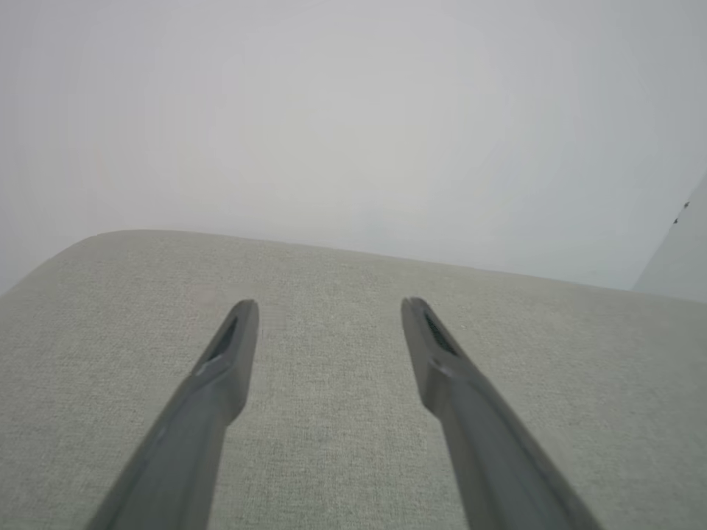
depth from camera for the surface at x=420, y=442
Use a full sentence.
The range from the camera to the surface at x=420, y=442 is 237 millimetres.
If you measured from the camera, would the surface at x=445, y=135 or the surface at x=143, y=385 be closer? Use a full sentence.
The surface at x=445, y=135 and the surface at x=143, y=385 differ in depth, and the closer of them is the surface at x=143, y=385.
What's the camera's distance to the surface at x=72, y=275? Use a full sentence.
Looking through the camera, the surface at x=72, y=275 is about 327 millimetres away.
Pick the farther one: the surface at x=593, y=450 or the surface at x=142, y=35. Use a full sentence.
Given the surface at x=593, y=450 and the surface at x=142, y=35, the farther one from the lens is the surface at x=142, y=35.
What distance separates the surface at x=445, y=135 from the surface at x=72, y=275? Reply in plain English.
Straight-line distance, the surface at x=445, y=135 to the surface at x=72, y=275: 499 millimetres.
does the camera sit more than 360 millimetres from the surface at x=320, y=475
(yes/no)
No.
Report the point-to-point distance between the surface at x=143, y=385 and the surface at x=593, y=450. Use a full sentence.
In the real scene, the surface at x=143, y=385 and the surface at x=593, y=450 are separated by 306 millimetres, point to point.
